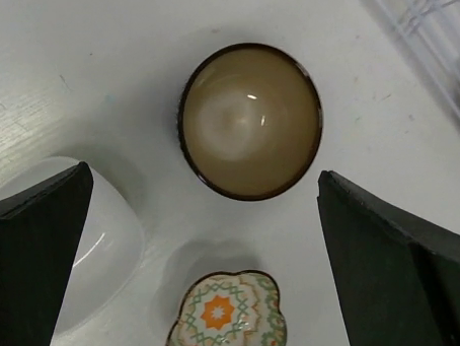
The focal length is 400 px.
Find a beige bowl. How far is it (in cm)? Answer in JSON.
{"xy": [251, 112], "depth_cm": 33.7}
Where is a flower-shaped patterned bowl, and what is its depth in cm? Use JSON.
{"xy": [228, 328], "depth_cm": 33.3}
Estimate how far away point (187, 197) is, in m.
0.33
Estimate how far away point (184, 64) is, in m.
0.33
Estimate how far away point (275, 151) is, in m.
0.32
